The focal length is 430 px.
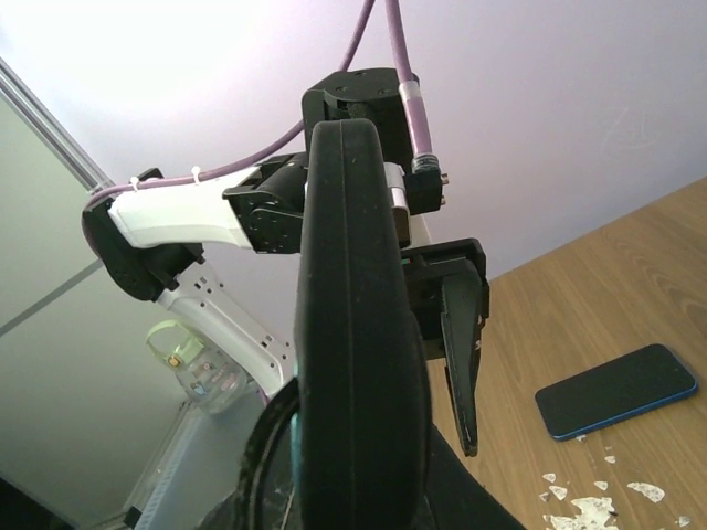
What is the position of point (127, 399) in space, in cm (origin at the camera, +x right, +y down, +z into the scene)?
(-56.9, 33.1, 107.1)

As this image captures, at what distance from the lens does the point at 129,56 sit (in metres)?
0.68

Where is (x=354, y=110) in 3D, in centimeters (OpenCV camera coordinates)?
(-0.1, -8.8, 24.4)

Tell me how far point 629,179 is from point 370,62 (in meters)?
0.47

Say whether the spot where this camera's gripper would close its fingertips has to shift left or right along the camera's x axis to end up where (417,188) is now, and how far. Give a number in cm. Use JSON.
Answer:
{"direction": "right", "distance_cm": 2.5}

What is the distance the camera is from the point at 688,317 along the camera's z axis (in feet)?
1.56

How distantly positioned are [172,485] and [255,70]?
29.49 inches

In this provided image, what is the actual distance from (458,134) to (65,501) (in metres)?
1.50

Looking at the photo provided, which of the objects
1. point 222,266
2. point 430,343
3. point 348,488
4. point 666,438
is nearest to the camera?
point 348,488

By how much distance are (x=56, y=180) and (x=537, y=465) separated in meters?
0.93

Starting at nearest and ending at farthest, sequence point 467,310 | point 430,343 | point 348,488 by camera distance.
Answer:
point 348,488
point 467,310
point 430,343

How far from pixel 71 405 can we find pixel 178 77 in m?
0.89

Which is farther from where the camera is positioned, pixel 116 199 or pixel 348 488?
pixel 116 199

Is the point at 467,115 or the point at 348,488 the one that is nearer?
the point at 348,488

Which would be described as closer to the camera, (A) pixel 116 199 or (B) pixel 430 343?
(B) pixel 430 343

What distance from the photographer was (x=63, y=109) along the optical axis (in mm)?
733

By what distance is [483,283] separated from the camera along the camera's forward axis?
22.9 cm

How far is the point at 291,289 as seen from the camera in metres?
0.87

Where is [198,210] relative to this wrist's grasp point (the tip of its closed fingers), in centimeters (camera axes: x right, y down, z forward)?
(-13.8, -8.2, 28.2)

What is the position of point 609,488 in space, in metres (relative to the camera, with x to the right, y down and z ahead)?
(0.229, 0.200, 0.386)

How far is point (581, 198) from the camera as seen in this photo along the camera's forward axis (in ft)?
2.41

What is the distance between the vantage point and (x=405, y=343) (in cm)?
5.8

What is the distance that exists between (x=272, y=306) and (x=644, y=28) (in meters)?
0.77

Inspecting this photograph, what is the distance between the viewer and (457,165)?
0.72 m

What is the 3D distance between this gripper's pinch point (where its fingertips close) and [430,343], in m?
0.16

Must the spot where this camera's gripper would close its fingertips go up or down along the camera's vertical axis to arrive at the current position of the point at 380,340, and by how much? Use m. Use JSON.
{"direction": "up", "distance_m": 0.023}

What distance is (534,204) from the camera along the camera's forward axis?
0.74 metres
